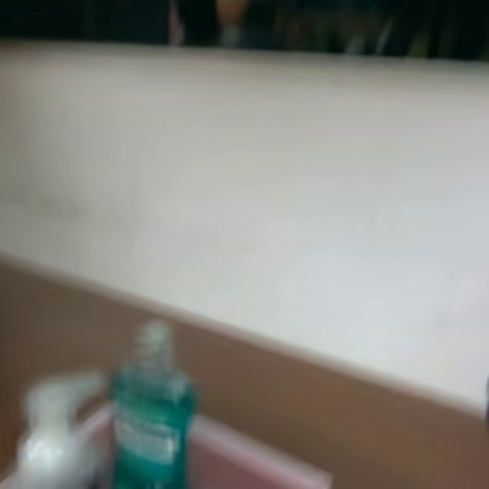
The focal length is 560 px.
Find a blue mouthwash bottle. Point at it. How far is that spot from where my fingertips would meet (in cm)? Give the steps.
Where the fingertips would meet: at (179, 397), depth: about 9.5 cm
Blue mouthwash bottle: at (154, 391), depth: about 44.3 cm
Ahead = object depth - fingertip depth = 44.3 - 9.5 = 34.8 cm
Right of the fingertips: about -2.1 cm
Down from the fingertips: about 12.3 cm
Total distance = sqrt(ahead^2 + right^2 + down^2) = sqrt(34.8^2 + (-2.1)^2 + 12.3^2) = 37.0 cm
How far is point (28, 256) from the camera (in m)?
1.00
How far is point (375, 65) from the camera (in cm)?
64.3
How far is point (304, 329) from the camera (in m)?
0.75
